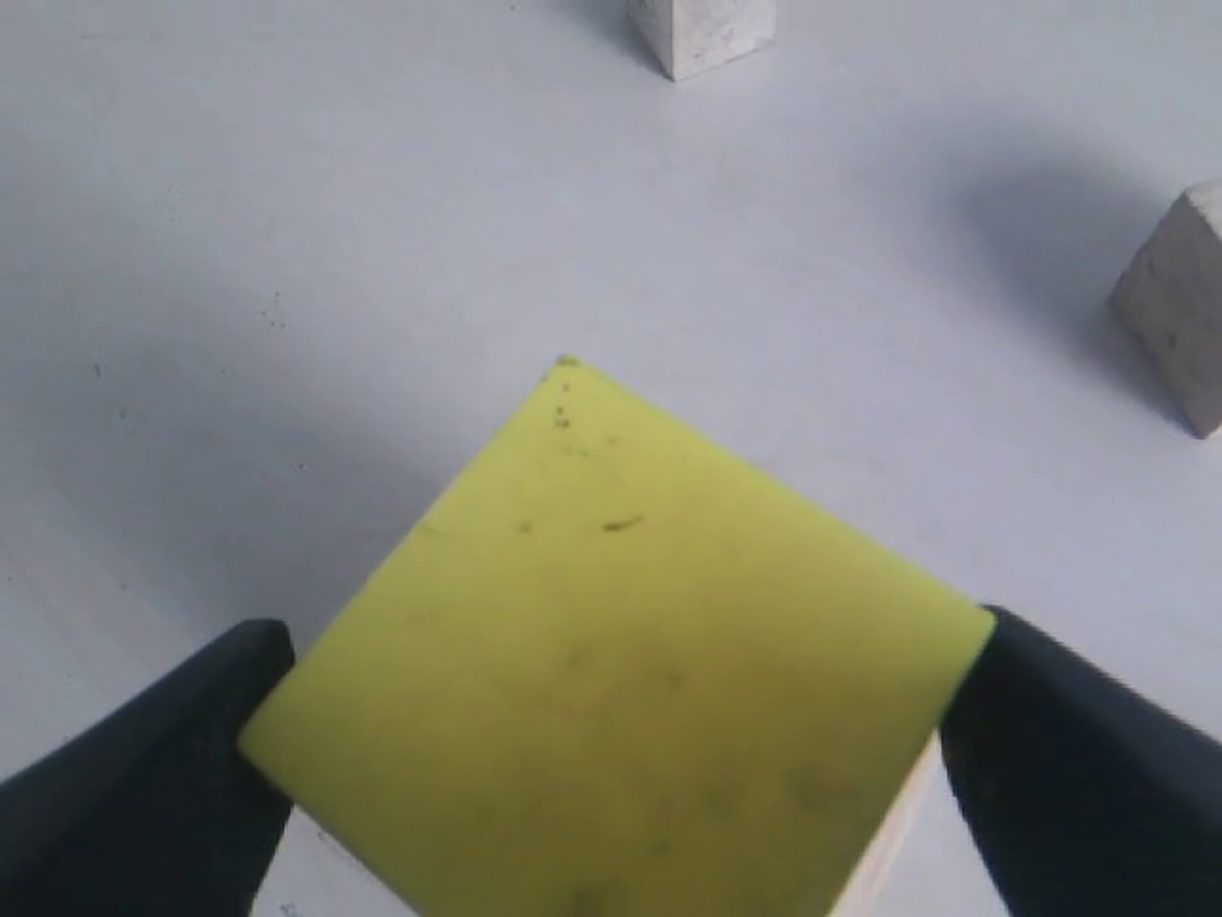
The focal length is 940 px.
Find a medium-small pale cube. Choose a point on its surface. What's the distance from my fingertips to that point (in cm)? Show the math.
Where the fingertips would meet: pixel (620, 684), depth ≈ 12.0 cm
Medium-small pale cube: pixel (694, 37), depth ≈ 31.6 cm
Ahead = object depth − fingertip depth = 31.6 − 12.0 = 19.6 cm
Right of the fingertips ≈ 2.7 cm
Down from the fingertips ≈ -16.1 cm
Straight-line distance = √(ahead² + right² + down²) = √(19.6² + 2.7² + (-16.1)²) = 25.5 cm
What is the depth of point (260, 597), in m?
0.26
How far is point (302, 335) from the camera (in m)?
0.29
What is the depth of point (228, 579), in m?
0.26
